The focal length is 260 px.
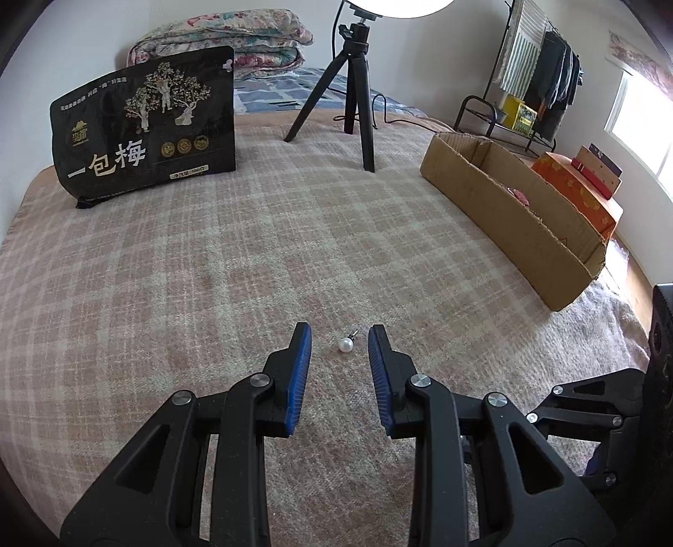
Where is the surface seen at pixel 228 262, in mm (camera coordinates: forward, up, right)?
(184, 3, -82)

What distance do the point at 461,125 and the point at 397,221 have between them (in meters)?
2.25

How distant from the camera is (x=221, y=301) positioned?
0.16m

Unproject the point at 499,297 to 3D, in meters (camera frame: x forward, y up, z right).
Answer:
(0.203, -0.029, 0.149)

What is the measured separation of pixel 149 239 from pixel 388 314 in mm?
208

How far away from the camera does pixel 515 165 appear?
0.33m

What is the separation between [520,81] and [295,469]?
96.41 inches

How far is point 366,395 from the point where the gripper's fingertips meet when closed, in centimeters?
4.4

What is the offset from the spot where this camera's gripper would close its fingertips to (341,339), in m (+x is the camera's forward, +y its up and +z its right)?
(0.026, -0.011, 0.003)

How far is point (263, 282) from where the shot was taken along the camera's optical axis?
177mm

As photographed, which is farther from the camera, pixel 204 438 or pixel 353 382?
pixel 353 382

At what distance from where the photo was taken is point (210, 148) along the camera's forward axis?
0.24 m

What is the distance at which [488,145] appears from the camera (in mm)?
349

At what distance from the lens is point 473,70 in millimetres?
1496

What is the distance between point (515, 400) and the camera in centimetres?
13.8

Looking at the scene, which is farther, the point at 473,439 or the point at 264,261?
the point at 264,261

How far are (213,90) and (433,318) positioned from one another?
0.30 m

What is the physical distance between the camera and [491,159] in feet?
1.18

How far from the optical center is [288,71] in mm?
853

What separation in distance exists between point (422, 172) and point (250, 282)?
0.27 m

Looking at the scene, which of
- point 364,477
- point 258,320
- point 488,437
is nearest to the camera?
point 488,437

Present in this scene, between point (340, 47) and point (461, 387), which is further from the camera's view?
point (340, 47)

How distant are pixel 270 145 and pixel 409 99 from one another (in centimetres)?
182.7

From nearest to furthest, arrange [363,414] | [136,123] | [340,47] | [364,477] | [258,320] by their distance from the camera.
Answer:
[364,477] < [363,414] < [258,320] < [136,123] < [340,47]

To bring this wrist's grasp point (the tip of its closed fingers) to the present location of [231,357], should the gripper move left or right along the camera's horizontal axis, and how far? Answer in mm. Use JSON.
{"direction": "left", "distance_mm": 62}

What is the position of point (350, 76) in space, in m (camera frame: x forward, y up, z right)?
(0.294, 0.265, 0.018)

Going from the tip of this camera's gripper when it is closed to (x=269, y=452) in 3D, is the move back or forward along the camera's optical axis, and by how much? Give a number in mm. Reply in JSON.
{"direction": "back", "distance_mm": 24}
